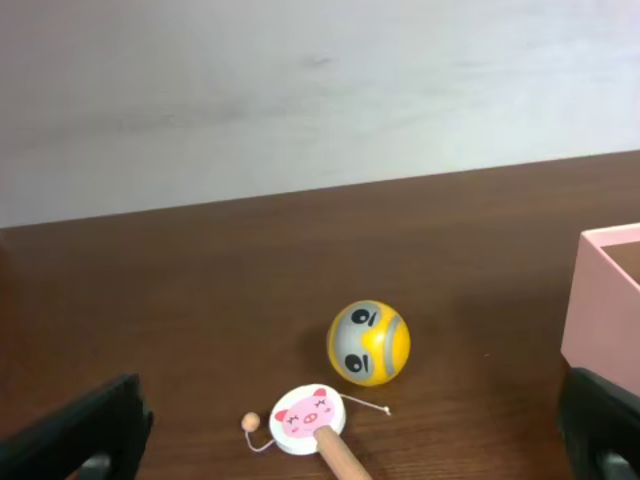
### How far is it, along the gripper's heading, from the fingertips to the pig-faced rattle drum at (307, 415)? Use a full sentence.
Moving straight along its axis, the tool tip reaches the level of the pig-faced rattle drum at (307, 415) after 133 millimetres.

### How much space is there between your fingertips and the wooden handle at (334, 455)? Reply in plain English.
Distance from the fingertips to the wooden handle at (334, 455): 185 millimetres.

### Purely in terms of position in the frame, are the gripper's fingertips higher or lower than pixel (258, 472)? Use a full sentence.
The gripper's fingertips are higher in the frame.

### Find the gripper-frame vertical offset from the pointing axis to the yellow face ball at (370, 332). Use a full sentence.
In the tool frame, the vertical correction needed to align with the yellow face ball at (370, 332) is 105 millimetres down.

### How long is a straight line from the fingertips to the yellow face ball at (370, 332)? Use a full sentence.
Right now, the yellow face ball at (370, 332) is 188 millimetres from the gripper tips.

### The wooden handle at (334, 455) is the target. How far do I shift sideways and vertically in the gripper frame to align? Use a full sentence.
To center the wooden handle at (334, 455) on the tool axis, the gripper moves 14 millimetres to the left and 154 millimetres down.

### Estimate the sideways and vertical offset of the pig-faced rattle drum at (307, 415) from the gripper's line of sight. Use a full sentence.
Aligning the claw with the pig-faced rattle drum at (307, 415) in the end effector's frame takes 33 millimetres to the left and 155 millimetres down.

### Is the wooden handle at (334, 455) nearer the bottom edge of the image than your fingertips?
Yes.

